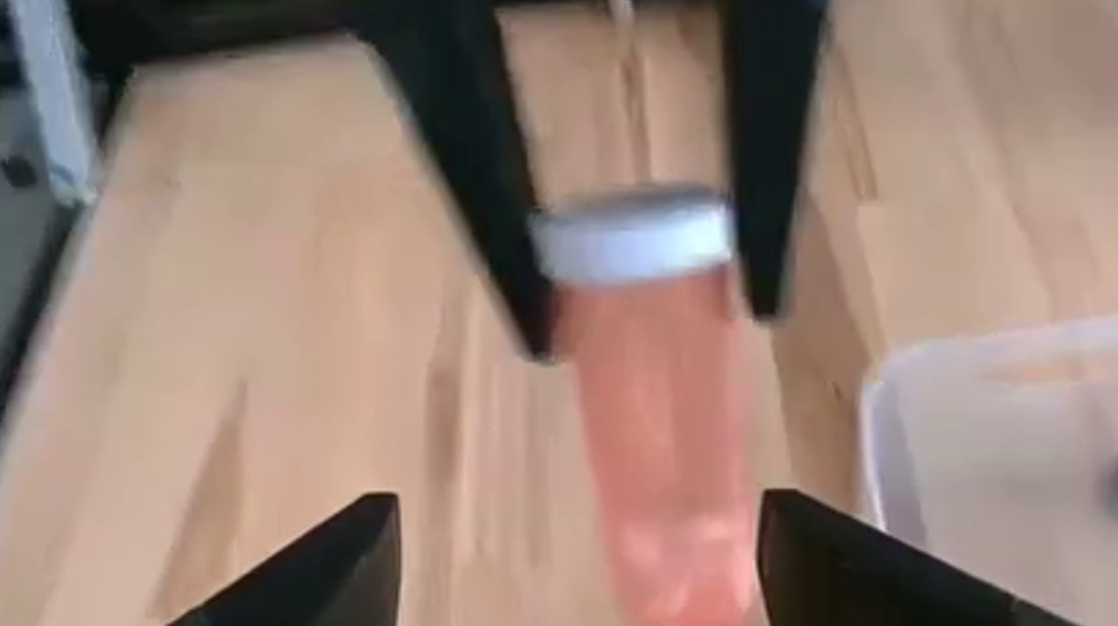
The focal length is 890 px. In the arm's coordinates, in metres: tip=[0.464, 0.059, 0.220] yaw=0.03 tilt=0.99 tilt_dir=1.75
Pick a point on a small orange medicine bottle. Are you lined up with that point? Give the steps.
Small orange medicine bottle: pixel (663, 415)
Where the gripper would land if lowered vertically: (618, 601)
Offset right in the picture ≈ 0.010 m
Offset up in the picture ≈ 0.016 m
Picture right, in the arm's axes = (cos(yaw), sin(yaw)) = (cos(0.03), sin(0.03)) = (1.000, 0.030)
Picture up, in the arm's axes = (-sin(yaw), cos(yaw)) = (-0.030, 1.000)
Move = offset right × picture right + offset up × picture up = 0.010 × (1.000, 0.030) + 0.016 × (-0.030, 1.000) = (0.010, 0.016) m
New position = tip + move = (0.464, 0.059) + (0.010, 0.016) = (0.474, 0.075) m
Distance to move = √(0.010² + 0.016²) = 0.019 m
Lined up (within 0.02 m)? 0.019 < 0.02, so yes
